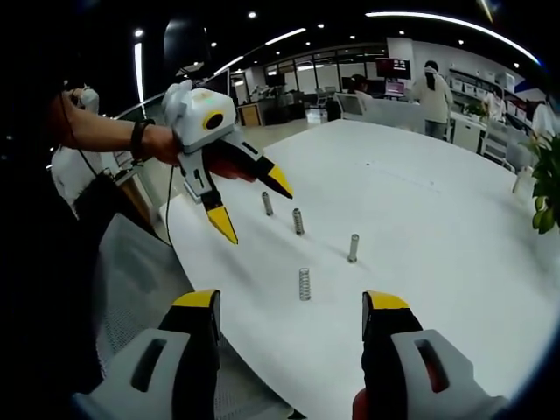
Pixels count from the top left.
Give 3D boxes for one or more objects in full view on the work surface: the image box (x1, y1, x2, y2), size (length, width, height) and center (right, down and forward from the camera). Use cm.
- metal spring: [292, 208, 304, 235], [1.4, 1.0, 5.3], [3.5, 2.7, 34.3] cm

